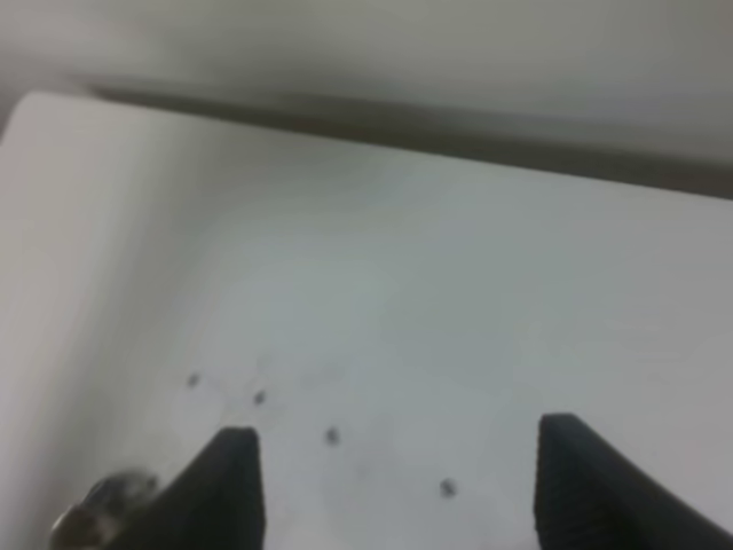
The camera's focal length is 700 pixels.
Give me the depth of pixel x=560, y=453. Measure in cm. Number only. 11.2
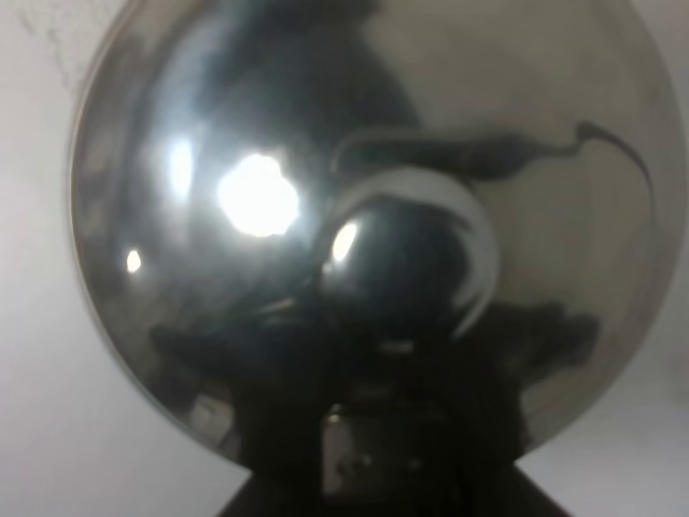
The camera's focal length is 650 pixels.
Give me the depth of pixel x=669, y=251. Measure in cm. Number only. 18.4
